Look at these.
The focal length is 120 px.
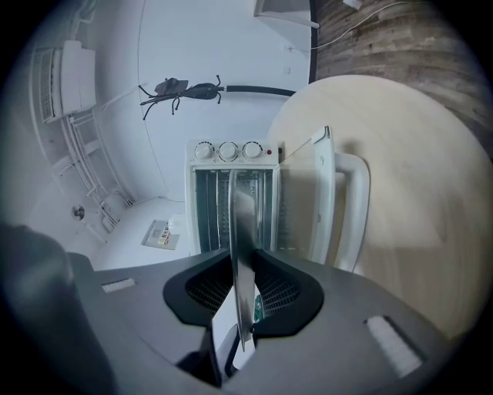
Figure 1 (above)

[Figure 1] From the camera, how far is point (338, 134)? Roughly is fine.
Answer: 11 cm
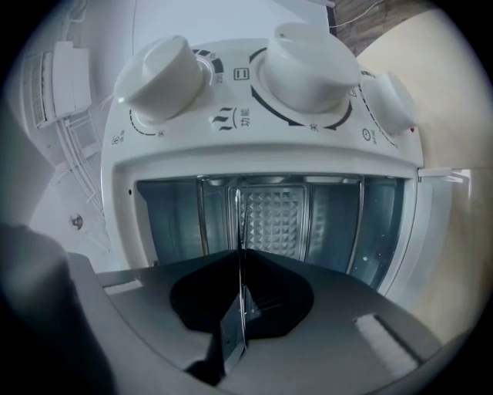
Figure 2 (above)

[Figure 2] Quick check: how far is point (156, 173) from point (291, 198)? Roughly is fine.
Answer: 28 cm
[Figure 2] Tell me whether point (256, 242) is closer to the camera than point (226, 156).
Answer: no
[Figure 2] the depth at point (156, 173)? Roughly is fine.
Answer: 6 cm
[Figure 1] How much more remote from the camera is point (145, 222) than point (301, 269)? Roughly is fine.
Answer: 135 cm
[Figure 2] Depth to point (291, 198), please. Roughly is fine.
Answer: 29 cm
